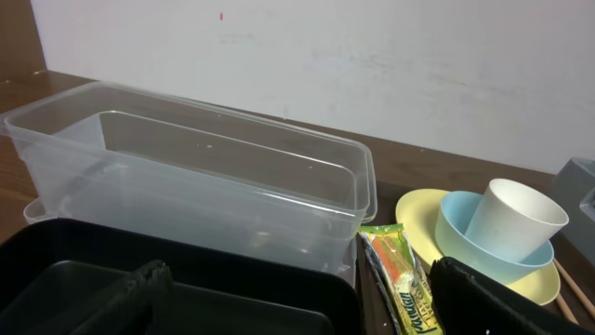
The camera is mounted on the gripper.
1. If we only count the gripper's forward direction, how far is the cup at column 519, row 218 from the fingertips? Give it in mm.
The gripper's remaining advance to be level with the cup at column 519, row 218 is 168mm.
2. Which way is the cup at column 519, row 218, left or right of the gripper jaws?
To bring the tool in line with the cup at column 519, row 218, nudge it right.
